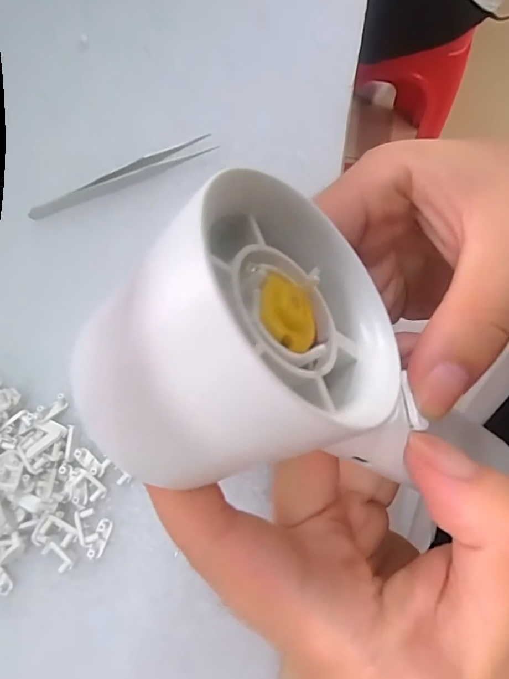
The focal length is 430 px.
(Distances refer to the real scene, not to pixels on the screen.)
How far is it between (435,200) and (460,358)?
0.054 meters

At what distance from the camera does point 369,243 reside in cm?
15.2

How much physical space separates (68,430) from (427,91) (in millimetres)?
905

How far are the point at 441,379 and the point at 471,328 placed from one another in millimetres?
16

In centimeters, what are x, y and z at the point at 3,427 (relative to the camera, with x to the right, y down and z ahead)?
(-13.0, 4.5, 22.1)

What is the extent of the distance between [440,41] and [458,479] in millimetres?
816

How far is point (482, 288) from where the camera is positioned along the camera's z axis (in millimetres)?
120

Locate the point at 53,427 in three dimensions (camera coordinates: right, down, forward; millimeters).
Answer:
(-108, 47, 228)

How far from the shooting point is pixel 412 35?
0.667 metres

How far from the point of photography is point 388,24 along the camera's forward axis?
637 millimetres

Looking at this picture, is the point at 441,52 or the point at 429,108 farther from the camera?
the point at 429,108

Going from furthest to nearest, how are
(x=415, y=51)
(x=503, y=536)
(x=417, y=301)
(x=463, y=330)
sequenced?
(x=415, y=51) → (x=417, y=301) → (x=463, y=330) → (x=503, y=536)

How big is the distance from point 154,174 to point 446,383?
234mm

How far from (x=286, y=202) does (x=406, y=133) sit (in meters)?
1.216

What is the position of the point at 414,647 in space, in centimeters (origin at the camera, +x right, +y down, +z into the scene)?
(3.8, 7.3, 10.1)

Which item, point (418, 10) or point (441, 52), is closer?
point (418, 10)

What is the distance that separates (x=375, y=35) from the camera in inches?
25.94

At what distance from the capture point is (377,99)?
1.146m

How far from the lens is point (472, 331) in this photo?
0.383 ft

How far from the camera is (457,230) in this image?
138 mm

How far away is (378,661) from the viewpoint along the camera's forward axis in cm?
9.7

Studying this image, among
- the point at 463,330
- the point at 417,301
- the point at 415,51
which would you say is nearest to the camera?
the point at 463,330

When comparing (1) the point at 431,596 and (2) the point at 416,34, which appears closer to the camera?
(1) the point at 431,596
